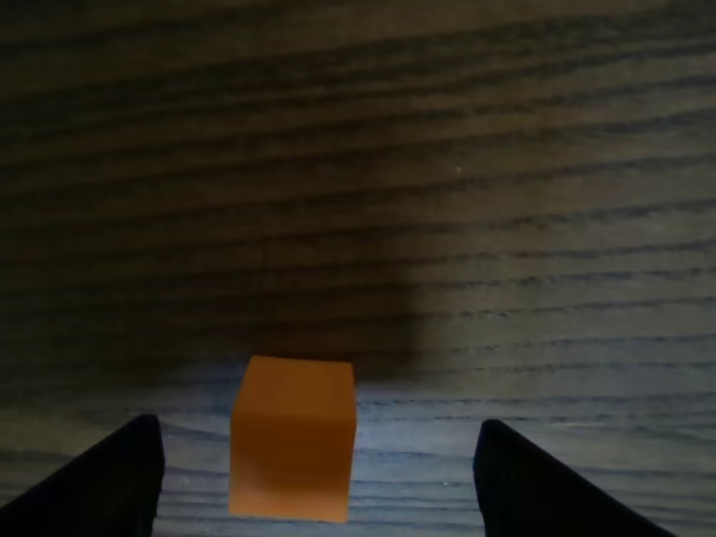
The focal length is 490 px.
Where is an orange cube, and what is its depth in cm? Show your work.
Location: (296, 404)
Edge pixels: (232, 434), (352, 443)
Span in the image = √((352 - 232)² + (443 - 434)²) = 120 px
True span ≈ 2.4 cm
Depth = focal length · true span / span in the image = 490 · 2.4 / 120 = 9.8 cm
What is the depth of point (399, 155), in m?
0.108
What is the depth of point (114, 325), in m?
0.120
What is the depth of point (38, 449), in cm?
13.0
